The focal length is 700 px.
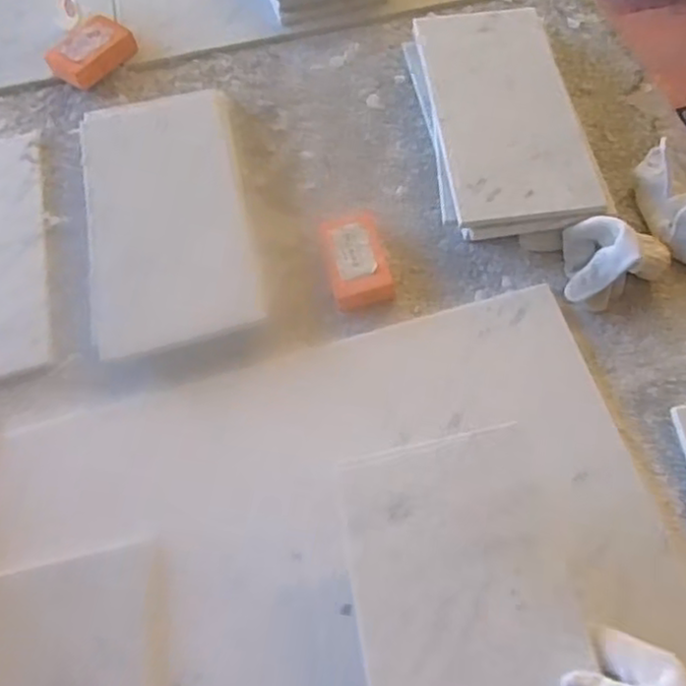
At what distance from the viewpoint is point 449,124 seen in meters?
0.736

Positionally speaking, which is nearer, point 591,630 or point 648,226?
point 591,630

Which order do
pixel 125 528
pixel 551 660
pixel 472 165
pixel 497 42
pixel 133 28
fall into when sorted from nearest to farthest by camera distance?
pixel 551 660
pixel 125 528
pixel 472 165
pixel 497 42
pixel 133 28

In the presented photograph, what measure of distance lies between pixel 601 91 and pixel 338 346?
47.0 cm

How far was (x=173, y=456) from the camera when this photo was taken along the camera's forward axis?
629 millimetres

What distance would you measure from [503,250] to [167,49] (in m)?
0.499

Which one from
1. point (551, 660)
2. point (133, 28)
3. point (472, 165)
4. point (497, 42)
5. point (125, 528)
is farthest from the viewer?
point (133, 28)

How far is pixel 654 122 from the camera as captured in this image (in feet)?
2.610

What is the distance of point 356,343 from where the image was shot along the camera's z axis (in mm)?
676

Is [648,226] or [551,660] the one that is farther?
[648,226]

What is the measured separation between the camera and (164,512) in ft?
2.022

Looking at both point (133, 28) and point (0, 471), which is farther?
point (133, 28)

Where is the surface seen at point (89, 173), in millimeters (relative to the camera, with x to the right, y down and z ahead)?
(-268, -184, 761)

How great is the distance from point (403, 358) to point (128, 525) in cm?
26.9

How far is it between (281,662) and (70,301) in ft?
1.262

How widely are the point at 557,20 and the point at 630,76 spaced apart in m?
0.136

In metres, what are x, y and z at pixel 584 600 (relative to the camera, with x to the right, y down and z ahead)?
(0.194, 0.201, 0.577)

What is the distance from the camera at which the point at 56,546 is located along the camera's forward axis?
2.043 ft

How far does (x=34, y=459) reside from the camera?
64.8cm

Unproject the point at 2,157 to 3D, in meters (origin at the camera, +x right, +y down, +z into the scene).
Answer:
(-0.382, -0.214, 0.815)

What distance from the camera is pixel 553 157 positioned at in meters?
0.709

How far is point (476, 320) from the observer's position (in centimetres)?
68.9
